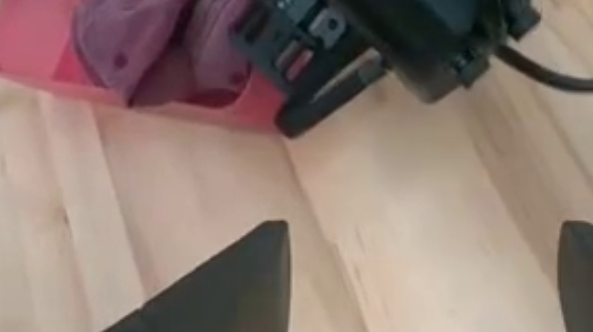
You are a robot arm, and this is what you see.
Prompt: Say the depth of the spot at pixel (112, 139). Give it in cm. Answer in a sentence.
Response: The spot at pixel (112, 139) appears at a camera distance of 55.5 cm.

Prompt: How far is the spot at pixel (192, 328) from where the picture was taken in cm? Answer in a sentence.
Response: The image puts the spot at pixel (192, 328) at a depth of 7.1 cm.

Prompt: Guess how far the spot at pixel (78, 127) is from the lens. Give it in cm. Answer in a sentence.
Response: The distance from the camera to the spot at pixel (78, 127) is 57.6 cm.

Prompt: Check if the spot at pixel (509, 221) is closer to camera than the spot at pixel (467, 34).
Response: no

